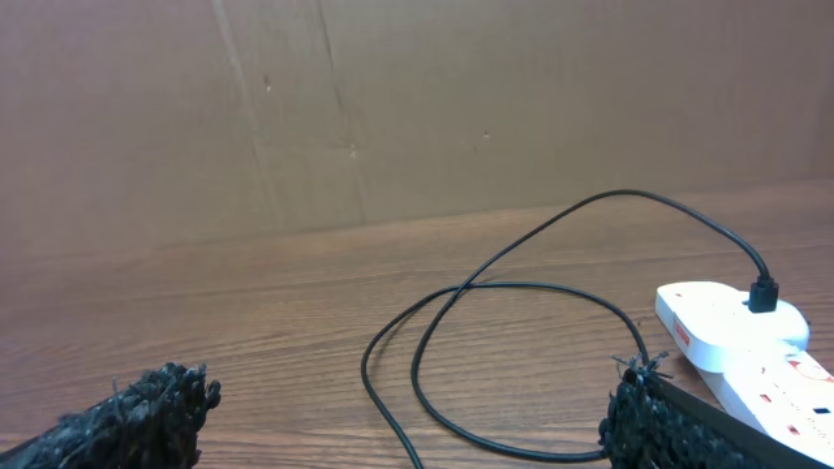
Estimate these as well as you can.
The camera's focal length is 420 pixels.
Input: Operator check: the white adapter at pixel 743,345 left or right of TCP? Return JSON.
Output: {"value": "right"}
Input: What is the forward (approach-axis) distance from the jaw tips to the white adapter at pixel 743,345 (cm)? Round it. Return JSON.
Output: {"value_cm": 14}
